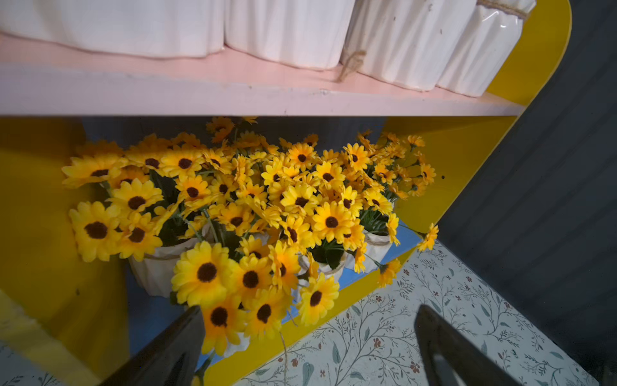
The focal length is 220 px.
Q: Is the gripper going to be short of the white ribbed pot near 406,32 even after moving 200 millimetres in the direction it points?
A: No.
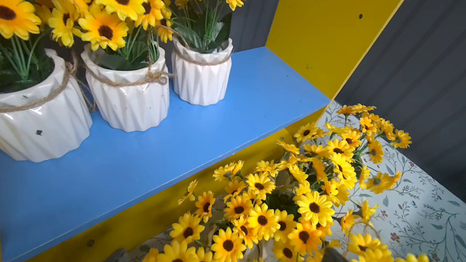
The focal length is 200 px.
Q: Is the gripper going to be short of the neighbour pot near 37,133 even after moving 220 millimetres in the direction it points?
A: No.
